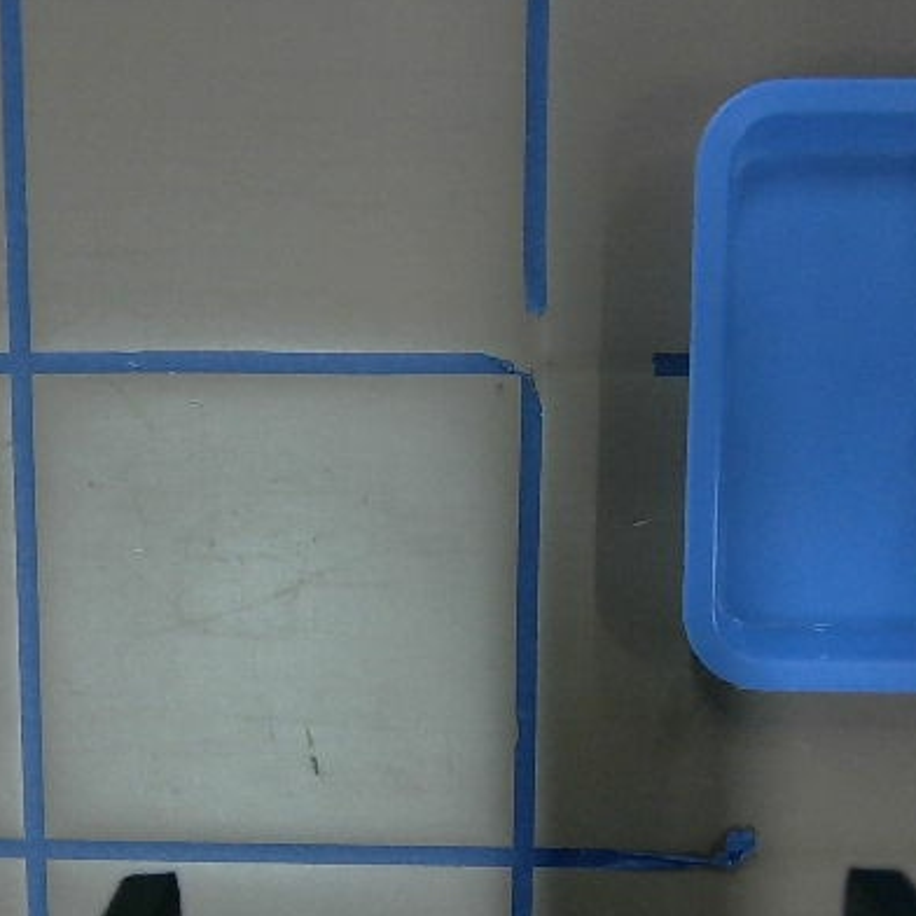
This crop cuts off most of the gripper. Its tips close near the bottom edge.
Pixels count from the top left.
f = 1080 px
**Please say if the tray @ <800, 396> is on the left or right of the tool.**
right

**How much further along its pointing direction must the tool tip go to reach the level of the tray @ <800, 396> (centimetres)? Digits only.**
35.3

